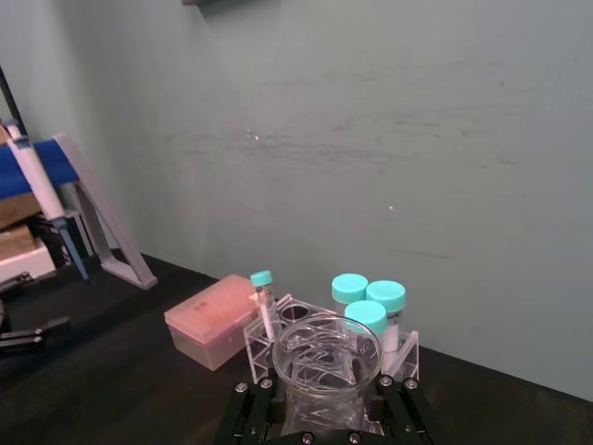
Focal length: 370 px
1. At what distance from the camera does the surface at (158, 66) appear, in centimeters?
95.7 centimeters
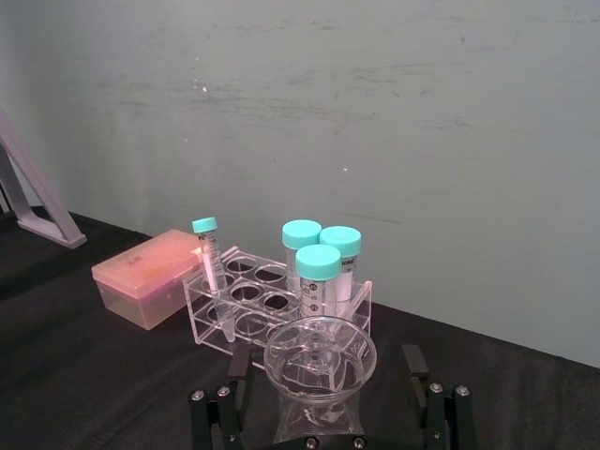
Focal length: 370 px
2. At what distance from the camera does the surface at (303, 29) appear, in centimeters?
61.3 centimeters
